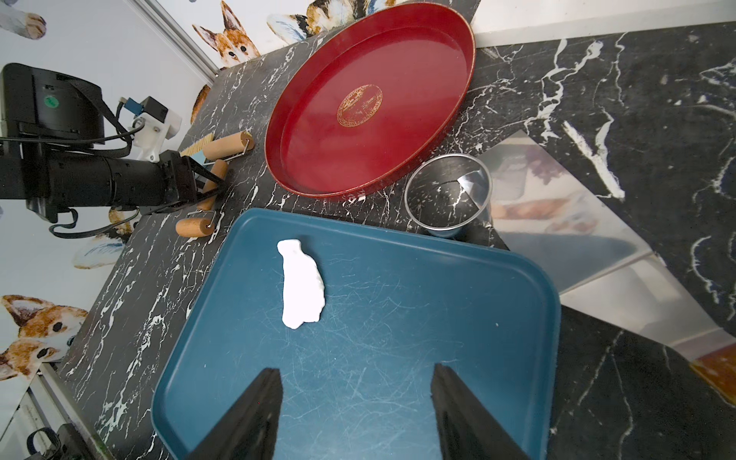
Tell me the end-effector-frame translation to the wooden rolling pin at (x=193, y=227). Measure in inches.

10.4 in left, 3.4 in down, 12.0 in forward.

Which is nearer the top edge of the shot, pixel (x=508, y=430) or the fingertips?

The fingertips.

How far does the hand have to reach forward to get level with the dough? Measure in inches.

6.4 in.

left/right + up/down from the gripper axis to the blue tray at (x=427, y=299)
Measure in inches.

2.3 in right, 2.3 in down.

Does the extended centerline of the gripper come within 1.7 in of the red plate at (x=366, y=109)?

No.

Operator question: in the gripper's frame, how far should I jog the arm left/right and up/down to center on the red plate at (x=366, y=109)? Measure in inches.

0.4 in right, 2.8 in up.

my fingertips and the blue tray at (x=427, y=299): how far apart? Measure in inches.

5.5 in.

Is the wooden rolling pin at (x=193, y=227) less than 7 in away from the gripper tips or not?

No.

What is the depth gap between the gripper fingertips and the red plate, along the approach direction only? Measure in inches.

13.0 in.

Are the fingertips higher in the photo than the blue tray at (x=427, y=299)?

No.

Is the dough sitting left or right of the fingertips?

Left.

